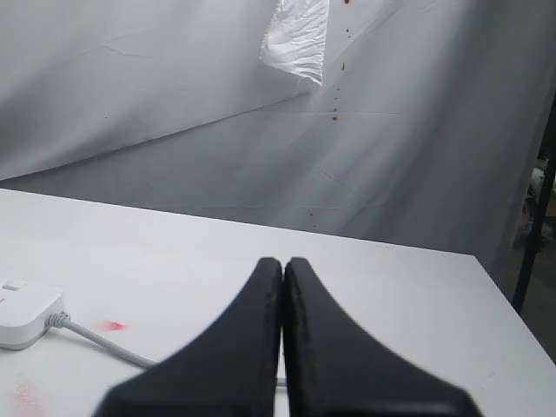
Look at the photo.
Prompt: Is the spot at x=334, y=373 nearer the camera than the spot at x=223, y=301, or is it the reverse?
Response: the spot at x=334, y=373

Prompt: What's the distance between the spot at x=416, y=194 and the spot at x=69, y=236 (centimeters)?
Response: 80.4cm

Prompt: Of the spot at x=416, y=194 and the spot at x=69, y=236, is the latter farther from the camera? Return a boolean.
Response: false

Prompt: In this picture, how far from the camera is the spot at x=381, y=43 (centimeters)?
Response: 96.6cm

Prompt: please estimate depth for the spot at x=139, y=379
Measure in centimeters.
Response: 5.9cm

